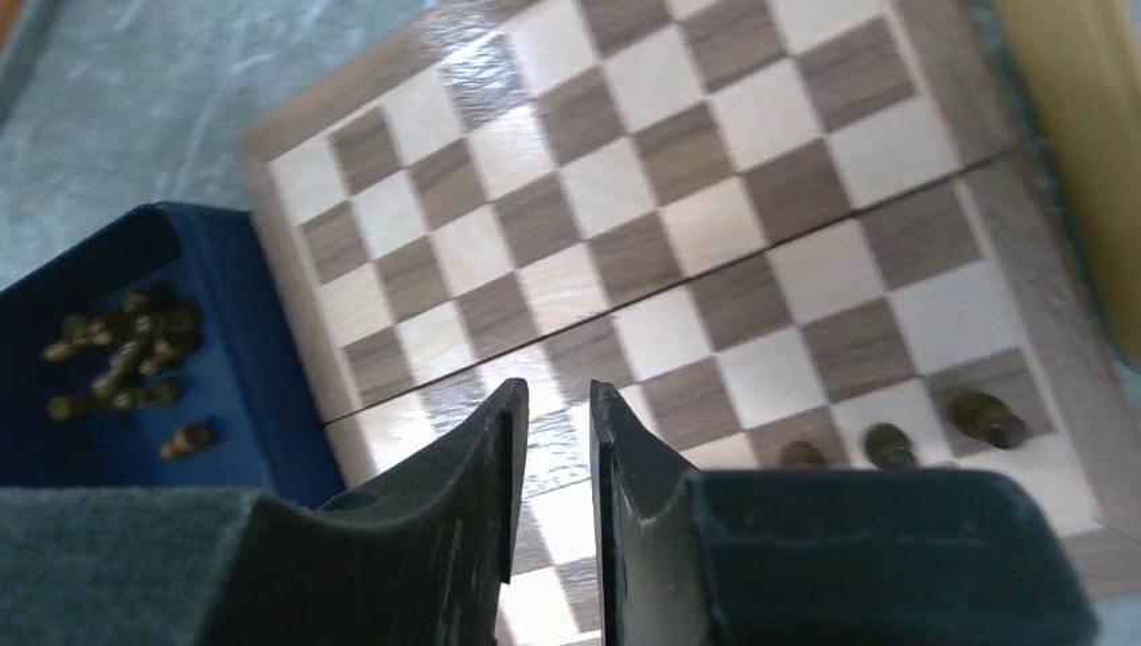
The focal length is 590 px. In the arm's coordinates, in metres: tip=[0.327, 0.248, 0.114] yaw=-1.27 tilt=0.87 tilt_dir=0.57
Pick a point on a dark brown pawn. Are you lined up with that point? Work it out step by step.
Dark brown pawn: pixel (890, 451)
Spot straight below the gripper: (629, 361)
Error right in the image ≈ 0.091 m
Error up in the image ≈ -0.028 m
Image right, in the arm's axes = (cos(yaw), sin(yaw)) = (cos(-1.27), sin(-1.27)) = (0.296, -0.955)
Image up, in the arm's axes = (-sin(yaw), cos(yaw)) = (0.955, 0.296)
Move = error right × image right + error up × image up = 0.091 × (0.296, -0.955) + (-0.028) × (0.955, 0.296) = (0.000, -0.095) m
Target = tip + move = (0.327, 0.248) + (0.000, -0.095) = (0.327, 0.153) m
Distance to move = √(0.000² + (-0.095)²) = 0.095 m
Lined up (within 0.02 m)? 0.095 ≥ 0.02, so no
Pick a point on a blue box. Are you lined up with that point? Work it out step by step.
Blue box: pixel (187, 245)
Spot straight below the gripper: (629, 361)
Error right in the image ≈ -0.181 m
Error up in the image ≈ 0.046 m
Image right, in the arm's axes = (cos(yaw), sin(yaw)) = (cos(-1.27), sin(-1.27)) = (0.296, -0.955)
Image up, in the arm's axes = (-sin(yaw), cos(yaw)) = (0.955, 0.296)
Move = error right × image right + error up × image up = -0.181 × (0.296, -0.955) + 0.046 × (0.955, 0.296) = (-0.010, 0.186) m
Target = tip + move = (0.327, 0.248) + (-0.010, 0.186) = (0.317, 0.434) m
Distance to move = √((-0.010)² + 0.186²) = 0.186 m
Lined up (within 0.02 m)? 0.186 ≥ 0.02, so no
